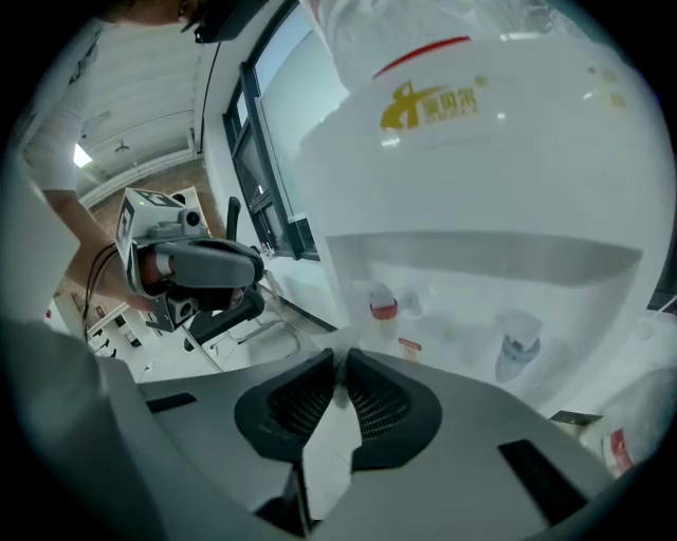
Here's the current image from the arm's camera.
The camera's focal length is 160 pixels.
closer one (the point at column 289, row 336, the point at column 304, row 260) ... The point at column 289, row 336
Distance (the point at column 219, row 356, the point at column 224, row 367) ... 167 millimetres
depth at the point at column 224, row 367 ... 934 millimetres
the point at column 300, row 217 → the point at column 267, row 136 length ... 820 millimetres
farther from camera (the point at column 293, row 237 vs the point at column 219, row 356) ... The point at column 293, row 237
